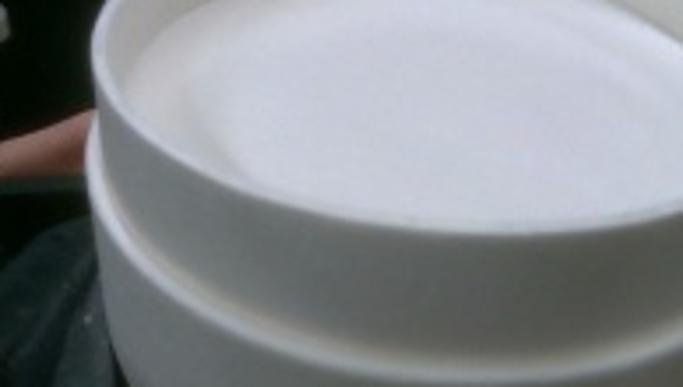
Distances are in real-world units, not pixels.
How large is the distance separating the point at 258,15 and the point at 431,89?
0.02 metres

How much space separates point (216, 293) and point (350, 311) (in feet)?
0.03

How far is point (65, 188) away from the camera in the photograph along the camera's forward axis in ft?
0.59

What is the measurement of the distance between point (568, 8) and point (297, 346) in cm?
5.2

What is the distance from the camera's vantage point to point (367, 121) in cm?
6.9

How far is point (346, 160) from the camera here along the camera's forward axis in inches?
2.54

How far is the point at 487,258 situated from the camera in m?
0.05

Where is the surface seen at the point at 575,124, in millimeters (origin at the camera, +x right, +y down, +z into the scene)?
(21, -6, 70)

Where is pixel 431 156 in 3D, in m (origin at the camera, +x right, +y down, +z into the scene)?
(0.008, -0.003, 0.065)

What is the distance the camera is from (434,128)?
0.07m

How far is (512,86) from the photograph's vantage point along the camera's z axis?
74 mm

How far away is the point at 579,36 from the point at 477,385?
44 millimetres

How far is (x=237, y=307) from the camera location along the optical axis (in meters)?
0.05

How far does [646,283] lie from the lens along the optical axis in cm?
5.1

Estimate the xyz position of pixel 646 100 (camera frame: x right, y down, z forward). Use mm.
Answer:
(29, -9, 73)

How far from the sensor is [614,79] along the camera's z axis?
0.07 meters
